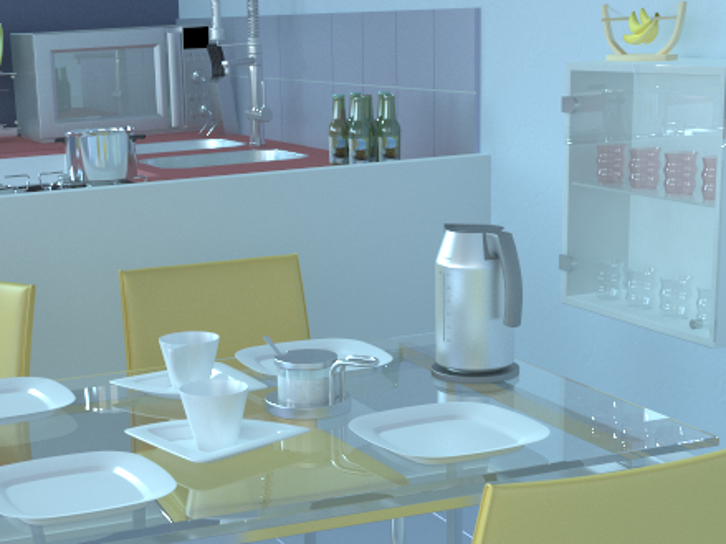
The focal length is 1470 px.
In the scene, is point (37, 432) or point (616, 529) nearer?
point (616, 529)

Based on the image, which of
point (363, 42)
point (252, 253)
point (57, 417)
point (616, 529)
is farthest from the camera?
point (363, 42)

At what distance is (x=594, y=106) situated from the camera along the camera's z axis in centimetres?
273

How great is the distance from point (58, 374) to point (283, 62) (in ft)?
5.47

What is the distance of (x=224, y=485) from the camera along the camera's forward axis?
1.75m

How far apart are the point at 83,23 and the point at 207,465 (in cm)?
360

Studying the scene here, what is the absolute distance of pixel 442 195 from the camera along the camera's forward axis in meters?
3.36

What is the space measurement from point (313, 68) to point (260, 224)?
1139 mm

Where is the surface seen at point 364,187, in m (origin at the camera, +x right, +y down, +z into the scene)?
(0.00, -0.18, 3.28)

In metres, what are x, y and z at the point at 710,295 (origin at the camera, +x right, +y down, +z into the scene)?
(0.56, 0.04, 2.48)

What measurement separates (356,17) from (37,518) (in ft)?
8.39

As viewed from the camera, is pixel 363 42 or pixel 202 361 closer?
pixel 202 361

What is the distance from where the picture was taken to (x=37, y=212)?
297 cm

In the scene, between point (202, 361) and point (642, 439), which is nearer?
point (642, 439)

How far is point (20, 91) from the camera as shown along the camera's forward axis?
497 centimetres

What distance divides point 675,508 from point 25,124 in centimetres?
382

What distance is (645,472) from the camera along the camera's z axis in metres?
1.45

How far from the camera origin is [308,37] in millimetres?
4235

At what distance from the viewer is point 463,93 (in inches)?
136

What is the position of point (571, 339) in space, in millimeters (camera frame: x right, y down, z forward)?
(433, 145, 3162)

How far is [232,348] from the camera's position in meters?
2.69

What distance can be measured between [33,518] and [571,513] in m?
0.58

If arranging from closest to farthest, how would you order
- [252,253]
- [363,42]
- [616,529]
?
1. [616,529]
2. [252,253]
3. [363,42]
